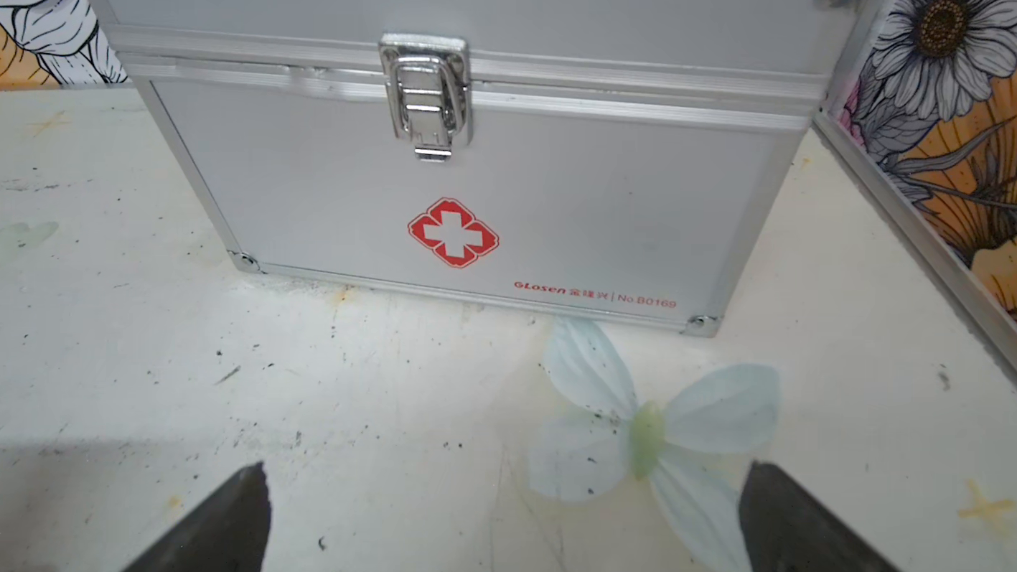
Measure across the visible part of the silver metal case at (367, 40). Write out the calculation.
True size ≈ 24.8 cm
Endpoints: (91, 2), (818, 104)
Apparent size = √((818 - 91)² + (104 - 2)²) = 734 px
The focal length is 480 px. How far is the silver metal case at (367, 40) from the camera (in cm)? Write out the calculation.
Depth = focal length · true size / apparent size = 480 · 24.8 / 734 = 16.2 cm
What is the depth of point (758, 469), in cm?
9.0
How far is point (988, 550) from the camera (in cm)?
17.0
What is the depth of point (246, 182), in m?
0.217
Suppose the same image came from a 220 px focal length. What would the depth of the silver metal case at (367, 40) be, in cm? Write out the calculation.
Depth = focal length · true size / apparent size = 220 · 24.8 / 734 = 7.4 cm
